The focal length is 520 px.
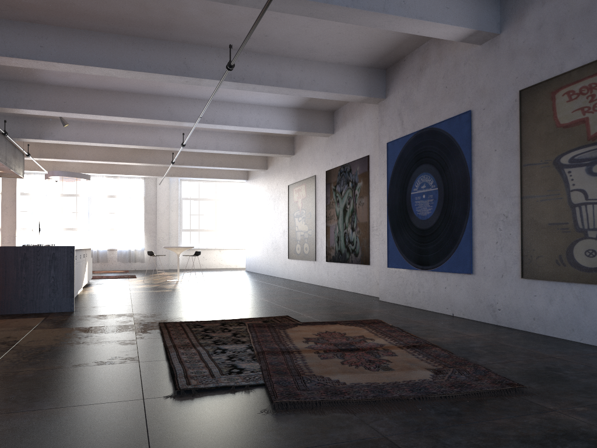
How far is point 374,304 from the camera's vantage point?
8.32 metres

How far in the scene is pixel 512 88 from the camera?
19.5 feet

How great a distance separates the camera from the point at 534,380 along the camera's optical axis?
12.0 feet

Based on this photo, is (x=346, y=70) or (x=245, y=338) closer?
(x=245, y=338)

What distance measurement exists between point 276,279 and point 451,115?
8869 millimetres

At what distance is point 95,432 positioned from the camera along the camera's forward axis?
2645 mm

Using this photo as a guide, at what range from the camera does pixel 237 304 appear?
27.8 feet

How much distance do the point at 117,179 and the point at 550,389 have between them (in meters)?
20.1

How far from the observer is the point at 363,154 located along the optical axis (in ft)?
33.4

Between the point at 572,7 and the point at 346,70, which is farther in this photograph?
the point at 346,70

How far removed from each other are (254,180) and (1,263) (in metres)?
11.9

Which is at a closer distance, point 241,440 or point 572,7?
point 241,440

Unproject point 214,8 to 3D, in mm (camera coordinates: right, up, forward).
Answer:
(-1351, 2877, 6551)

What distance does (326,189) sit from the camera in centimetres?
1204

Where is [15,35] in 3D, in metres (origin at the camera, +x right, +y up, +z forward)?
(-4.07, 2.67, 6.88)

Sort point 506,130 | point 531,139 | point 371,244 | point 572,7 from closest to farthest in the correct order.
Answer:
1. point 572,7
2. point 531,139
3. point 506,130
4. point 371,244

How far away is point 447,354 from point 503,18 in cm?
412

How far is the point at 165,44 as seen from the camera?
7.57 meters

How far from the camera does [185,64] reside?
25.2 feet

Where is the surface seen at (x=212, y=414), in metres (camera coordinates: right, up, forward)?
(-0.61, -1.01, 2.92)

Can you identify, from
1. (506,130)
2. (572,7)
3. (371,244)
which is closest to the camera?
(572,7)

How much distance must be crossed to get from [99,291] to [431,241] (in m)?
7.28

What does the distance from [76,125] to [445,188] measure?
9.45 metres
